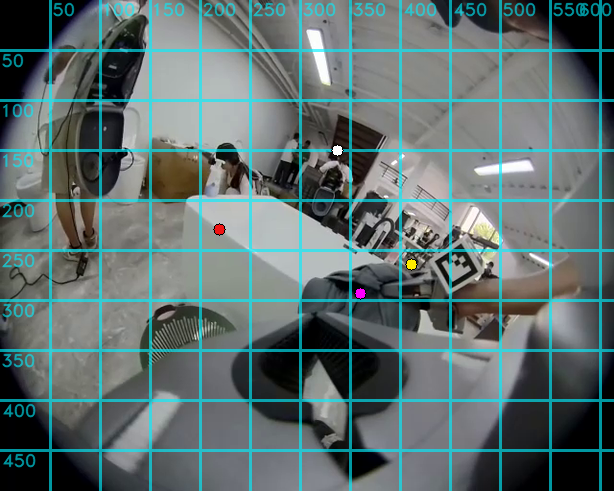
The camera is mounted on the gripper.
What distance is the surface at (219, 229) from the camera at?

0.411 m

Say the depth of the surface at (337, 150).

3.831 m

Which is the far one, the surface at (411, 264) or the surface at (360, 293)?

the surface at (411, 264)

